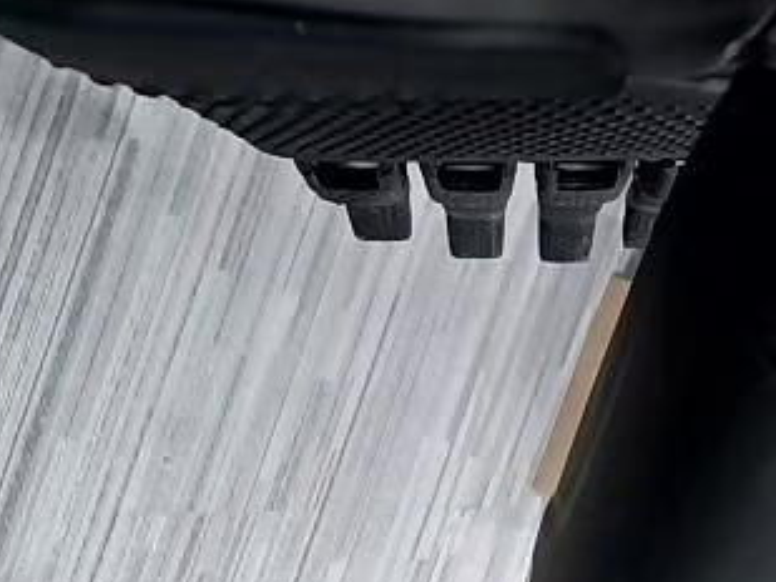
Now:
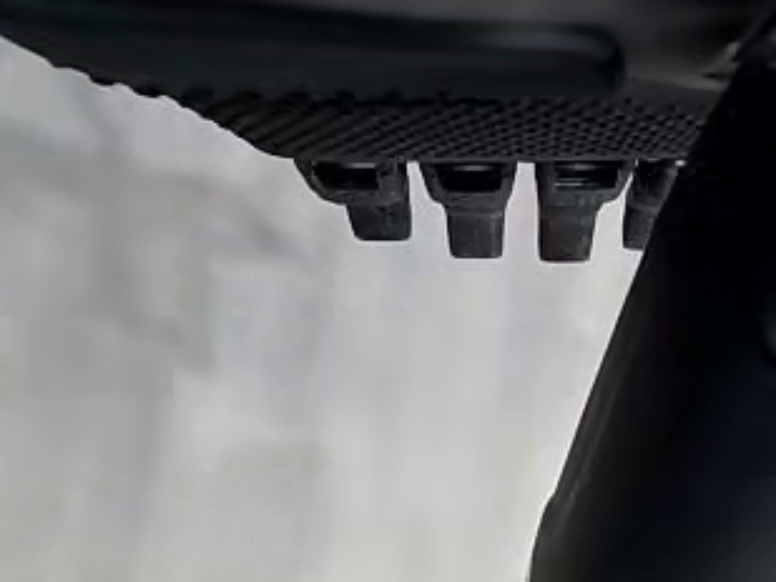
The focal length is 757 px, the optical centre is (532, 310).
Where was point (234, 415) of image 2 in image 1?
[176, 256]
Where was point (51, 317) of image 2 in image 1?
[37, 131]
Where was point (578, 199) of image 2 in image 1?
on the gripper
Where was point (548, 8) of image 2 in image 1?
on the gripper
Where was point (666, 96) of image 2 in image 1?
on the gripper
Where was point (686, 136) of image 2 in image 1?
on the gripper
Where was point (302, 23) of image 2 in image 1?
on the gripper
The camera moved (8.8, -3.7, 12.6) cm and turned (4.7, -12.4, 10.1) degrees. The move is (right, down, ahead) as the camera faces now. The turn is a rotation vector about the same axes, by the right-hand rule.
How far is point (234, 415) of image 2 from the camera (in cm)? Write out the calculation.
In image 1: (176, 256)
Lens distortion: small
With the camera's turn undone = (176, 256) rotated by (-4.7, 12.4, -10.1) degrees = (361, 365)
Disparity in x = 361 - 234 = 127 px
Pixels from centre = 361 - 532 = -171 px
Depth = (focal length * move right - pixels from centre * move ahead) / disparity = (757 * 8.8 - (-171) * 12.6) / 127 = (6661.6 - (-2154.6)) / 127 = 8816.2 / 127 = 69.4 cm
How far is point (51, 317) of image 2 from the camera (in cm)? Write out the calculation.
In image 1: (37, 131)
Lens distortion: small
With the camera's turn undone = (37, 131) rotated by (-4.7, 12.4, -10.1) degrees = (233, 276)
Disparity in x = 233 - 51 = 182 px
Pixels from centre = 233 - 532 = -299 px
Depth = (focal length * move right - pixels from centre * move ahead) / disparity = (757 * 8.8 - (-299) * 12.6) / 182 = (6661.6 - (-3767.4)) / 182 = 10429 / 182 = 57.3 cm
